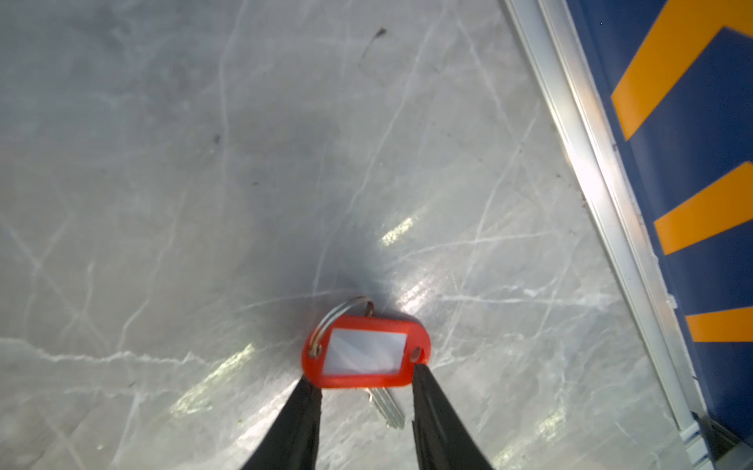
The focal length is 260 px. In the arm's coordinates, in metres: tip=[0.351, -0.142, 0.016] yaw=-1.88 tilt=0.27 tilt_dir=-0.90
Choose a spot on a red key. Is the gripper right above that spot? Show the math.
Red key: at (364, 351)
Spot straight below the gripper: (364, 377)
Gap right in the picture ~ -0.001 m
Gap up in the picture ~ 0.012 m
Picture right, in the arm's axes = (cos(yaw), sin(yaw)) = (cos(-1.88), sin(-1.88)) = (-0.304, -0.953)
Picture up, in the arm's axes = (-sin(yaw), cos(yaw)) = (0.953, -0.304)
Move = gap right * picture right + gap up * picture up = -0.001 * (-0.304, -0.953) + 0.012 * (0.953, -0.304) = (0.012, -0.003) m
Goal = tip + move = (0.351, -0.142) + (0.012, -0.003) = (0.363, -0.145) m
Length of the move = sqrt(0.012**2 + (-0.003)**2) = 0.012 m
Lined up (within 0.02 m)? 0.012 < 0.02, so yes
